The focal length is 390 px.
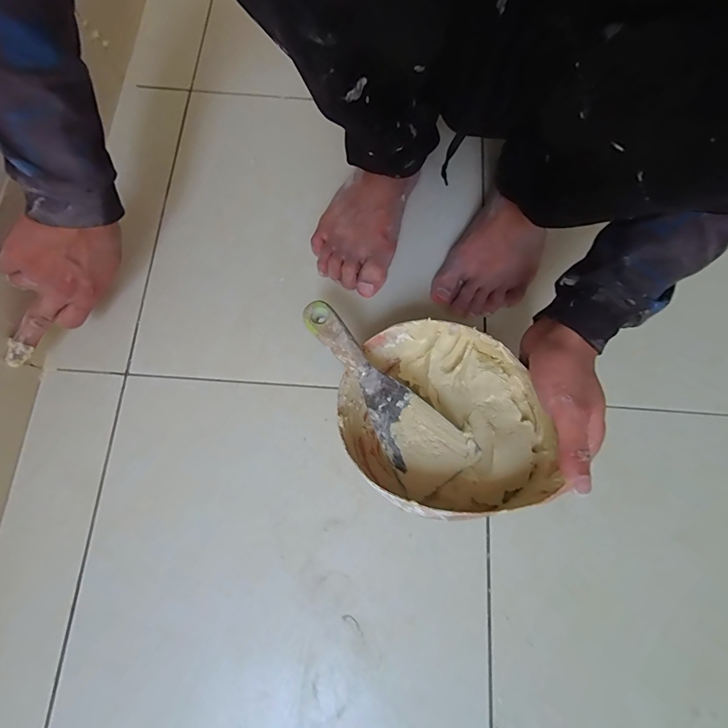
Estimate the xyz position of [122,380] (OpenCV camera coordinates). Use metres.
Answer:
(-0.269, 0.018, 0.435)

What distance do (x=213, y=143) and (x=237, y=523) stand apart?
480 mm

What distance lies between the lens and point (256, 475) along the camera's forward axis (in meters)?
0.415

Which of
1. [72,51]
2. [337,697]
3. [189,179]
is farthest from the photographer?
[189,179]

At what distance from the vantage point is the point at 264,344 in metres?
0.448

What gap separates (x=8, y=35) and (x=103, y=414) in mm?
321

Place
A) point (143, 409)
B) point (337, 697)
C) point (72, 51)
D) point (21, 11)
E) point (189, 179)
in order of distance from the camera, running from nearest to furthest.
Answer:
point (21, 11), point (72, 51), point (337, 697), point (143, 409), point (189, 179)

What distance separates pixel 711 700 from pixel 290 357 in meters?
0.543

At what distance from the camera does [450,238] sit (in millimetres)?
489

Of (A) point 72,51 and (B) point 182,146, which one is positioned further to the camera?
(B) point 182,146

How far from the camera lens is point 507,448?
325 millimetres

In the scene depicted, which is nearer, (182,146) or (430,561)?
(430,561)

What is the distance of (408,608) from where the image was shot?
38.3 cm

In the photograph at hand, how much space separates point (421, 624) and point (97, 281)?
0.472 m

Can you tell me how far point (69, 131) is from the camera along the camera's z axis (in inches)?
12.02

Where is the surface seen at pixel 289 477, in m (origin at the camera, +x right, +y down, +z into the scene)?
(-0.079, 0.120, 0.415)

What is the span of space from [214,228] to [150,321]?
0.464 feet

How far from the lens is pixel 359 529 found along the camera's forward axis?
399 mm

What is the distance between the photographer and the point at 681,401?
1.473ft

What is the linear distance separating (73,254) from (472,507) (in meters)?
0.423

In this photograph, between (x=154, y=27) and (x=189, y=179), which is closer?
(x=189, y=179)

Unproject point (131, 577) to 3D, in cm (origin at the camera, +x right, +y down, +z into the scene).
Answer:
(-23.0, 21.1, 38.6)

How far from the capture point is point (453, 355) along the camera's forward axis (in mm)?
377
